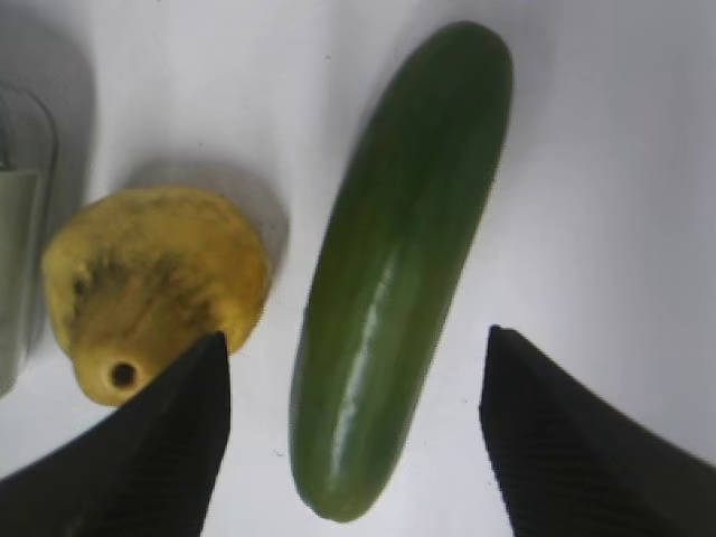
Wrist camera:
the cucumber near [403, 257] left-right relation to gripper: right
